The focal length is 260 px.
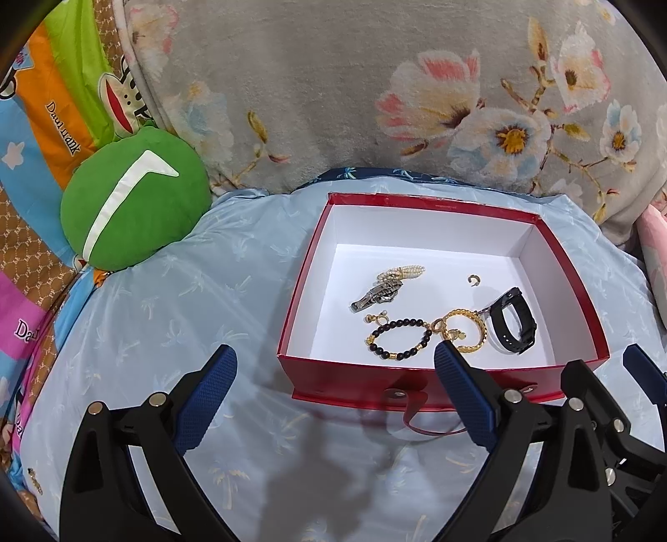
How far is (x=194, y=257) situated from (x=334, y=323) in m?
0.282

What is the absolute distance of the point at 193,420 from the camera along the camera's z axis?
6.7cm

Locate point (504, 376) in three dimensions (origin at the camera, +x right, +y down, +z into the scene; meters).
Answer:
(0.132, 0.082, 0.154)

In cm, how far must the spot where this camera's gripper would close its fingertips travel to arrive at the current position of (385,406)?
14.4

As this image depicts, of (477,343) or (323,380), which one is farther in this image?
(477,343)

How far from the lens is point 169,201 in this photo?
1.440 ft

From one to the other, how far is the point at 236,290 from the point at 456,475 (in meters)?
0.351

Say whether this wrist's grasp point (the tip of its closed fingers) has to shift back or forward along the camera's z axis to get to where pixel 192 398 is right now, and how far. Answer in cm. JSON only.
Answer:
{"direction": "back", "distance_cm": 6.1}

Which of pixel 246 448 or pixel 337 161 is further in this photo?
pixel 337 161

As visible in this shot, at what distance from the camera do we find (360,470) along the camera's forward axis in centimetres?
17.9

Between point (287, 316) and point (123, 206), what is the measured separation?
17.47 inches

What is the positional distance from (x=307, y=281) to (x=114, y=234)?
1.398ft

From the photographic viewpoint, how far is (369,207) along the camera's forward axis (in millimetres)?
349

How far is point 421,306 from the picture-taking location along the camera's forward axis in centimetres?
30.9

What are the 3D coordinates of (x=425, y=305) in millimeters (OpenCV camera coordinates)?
(116, 44, 309)

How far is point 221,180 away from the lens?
52.9cm

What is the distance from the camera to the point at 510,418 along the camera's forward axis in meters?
0.054

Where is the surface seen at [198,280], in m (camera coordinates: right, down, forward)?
(-0.212, 0.016, 0.365)

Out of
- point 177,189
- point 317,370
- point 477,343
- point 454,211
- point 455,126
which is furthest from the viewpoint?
point 177,189

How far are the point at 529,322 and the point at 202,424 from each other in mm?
346

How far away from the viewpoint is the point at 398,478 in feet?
0.555

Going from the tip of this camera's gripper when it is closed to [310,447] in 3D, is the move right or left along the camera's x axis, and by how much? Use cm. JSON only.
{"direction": "left", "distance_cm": 2.1}

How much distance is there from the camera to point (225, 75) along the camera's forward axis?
323 millimetres

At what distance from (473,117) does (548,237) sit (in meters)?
0.237

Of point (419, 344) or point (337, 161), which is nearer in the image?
point (419, 344)

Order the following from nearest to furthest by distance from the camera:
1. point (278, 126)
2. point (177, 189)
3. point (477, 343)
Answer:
1. point (477, 343)
2. point (278, 126)
3. point (177, 189)

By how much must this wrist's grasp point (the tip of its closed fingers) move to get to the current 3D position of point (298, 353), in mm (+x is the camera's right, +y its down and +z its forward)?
(-32, 40, 94)
